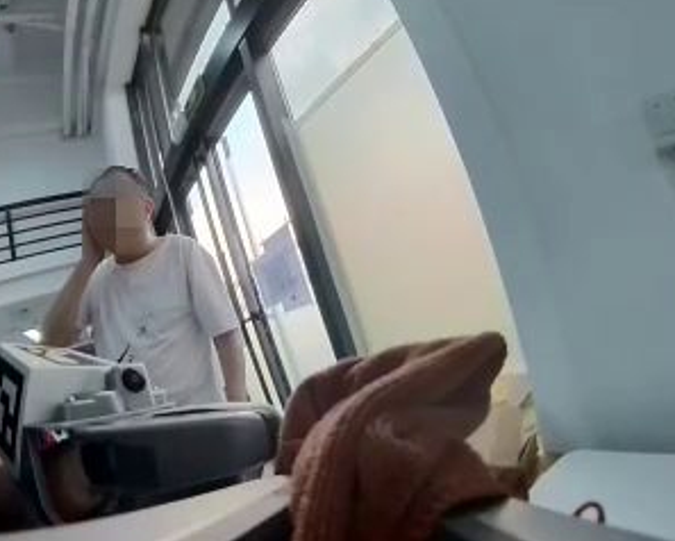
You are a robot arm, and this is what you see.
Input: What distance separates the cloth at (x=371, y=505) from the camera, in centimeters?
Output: Roughly 7.7 cm.
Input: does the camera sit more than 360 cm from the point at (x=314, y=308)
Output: No.
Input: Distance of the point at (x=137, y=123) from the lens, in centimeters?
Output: Roughly 367.5 cm.
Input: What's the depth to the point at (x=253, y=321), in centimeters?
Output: Roughly 209.8 cm.
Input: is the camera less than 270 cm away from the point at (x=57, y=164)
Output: No.
